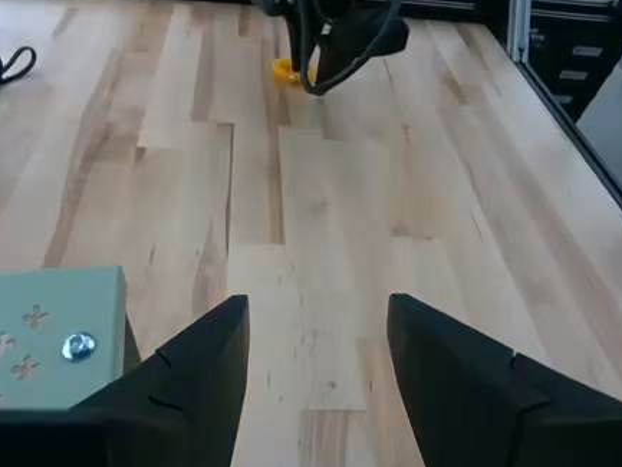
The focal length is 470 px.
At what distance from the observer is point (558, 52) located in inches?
29.42

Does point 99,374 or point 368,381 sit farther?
point 368,381

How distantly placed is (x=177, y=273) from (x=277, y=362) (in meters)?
0.10

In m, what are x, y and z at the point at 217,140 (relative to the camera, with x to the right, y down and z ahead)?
(-0.089, -0.089, 0.437)

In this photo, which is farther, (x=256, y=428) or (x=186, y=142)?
(x=186, y=142)

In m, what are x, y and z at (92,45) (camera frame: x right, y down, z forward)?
(-0.255, -0.220, 0.523)

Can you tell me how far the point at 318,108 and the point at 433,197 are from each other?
0.16 meters

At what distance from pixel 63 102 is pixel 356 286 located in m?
0.34

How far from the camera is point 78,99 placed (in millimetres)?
450

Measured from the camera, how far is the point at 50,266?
0.32m

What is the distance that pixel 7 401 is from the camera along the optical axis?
0.12 meters

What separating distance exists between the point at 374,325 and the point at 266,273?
85 millimetres

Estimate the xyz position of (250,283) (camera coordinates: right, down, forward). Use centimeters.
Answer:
(-4.4, 3.6, 33.4)

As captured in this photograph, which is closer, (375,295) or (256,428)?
(256,428)

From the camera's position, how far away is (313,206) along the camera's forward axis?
397 mm

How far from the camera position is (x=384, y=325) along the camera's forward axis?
327 mm

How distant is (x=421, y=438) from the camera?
90 mm

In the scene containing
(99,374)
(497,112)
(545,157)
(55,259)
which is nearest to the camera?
(99,374)

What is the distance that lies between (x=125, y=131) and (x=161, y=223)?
12.6cm

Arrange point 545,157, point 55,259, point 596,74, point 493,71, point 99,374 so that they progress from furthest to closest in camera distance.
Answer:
point 596,74 → point 493,71 → point 545,157 → point 55,259 → point 99,374

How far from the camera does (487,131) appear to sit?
51.1 cm

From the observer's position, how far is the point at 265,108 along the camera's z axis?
0.48m
